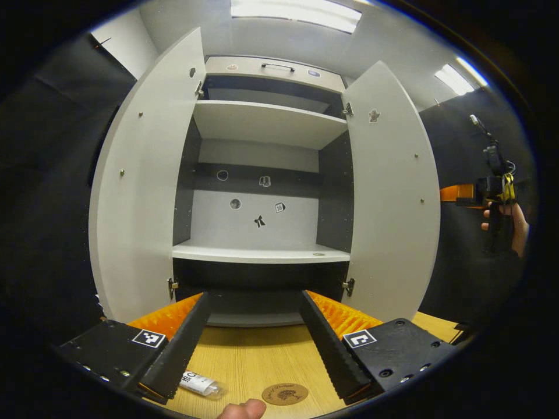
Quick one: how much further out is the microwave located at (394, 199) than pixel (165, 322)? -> I don't see a microwave.
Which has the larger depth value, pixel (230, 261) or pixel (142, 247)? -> Pixel (230, 261).
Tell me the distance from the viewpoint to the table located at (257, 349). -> Maybe 39.1 centimeters.
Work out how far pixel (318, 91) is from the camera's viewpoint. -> It's 52.8 centimeters away.
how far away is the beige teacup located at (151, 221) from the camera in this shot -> I don't see a beige teacup.
